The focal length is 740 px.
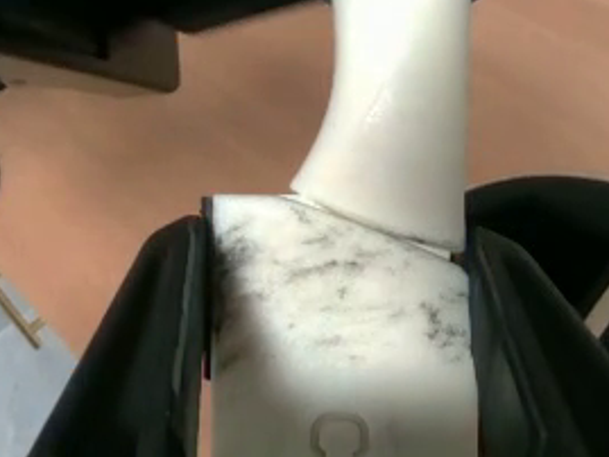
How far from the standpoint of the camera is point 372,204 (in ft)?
0.416

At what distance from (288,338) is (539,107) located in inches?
21.00

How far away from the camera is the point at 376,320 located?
0.122 metres

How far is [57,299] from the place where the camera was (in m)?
0.509

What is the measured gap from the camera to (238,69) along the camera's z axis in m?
0.657

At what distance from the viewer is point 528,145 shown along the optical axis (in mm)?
580

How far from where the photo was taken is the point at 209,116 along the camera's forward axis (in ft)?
2.037

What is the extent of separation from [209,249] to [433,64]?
0.050m

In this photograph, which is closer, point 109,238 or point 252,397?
point 252,397

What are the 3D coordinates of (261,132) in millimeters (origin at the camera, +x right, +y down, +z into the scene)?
(-37, -78, 605)

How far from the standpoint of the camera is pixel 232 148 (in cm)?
59.6

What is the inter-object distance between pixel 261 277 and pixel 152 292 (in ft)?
0.075

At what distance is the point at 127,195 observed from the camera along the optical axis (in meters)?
0.569

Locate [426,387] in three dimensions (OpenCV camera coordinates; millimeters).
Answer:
(20, 26, 120)

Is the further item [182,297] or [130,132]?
[130,132]

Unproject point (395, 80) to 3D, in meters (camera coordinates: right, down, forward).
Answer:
(0.015, -0.025, 0.127)

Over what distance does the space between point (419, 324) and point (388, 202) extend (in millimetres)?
21

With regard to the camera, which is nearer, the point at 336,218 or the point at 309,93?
the point at 336,218

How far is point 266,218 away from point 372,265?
2.0 cm

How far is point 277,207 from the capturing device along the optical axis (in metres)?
0.128
